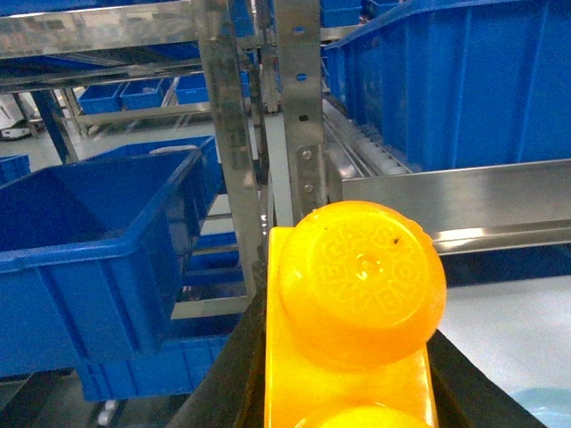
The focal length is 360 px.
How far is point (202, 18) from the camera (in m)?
0.393
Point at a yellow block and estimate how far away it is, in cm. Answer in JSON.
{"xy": [358, 285], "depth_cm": 6.1}
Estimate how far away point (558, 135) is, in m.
0.360
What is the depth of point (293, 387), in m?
0.066
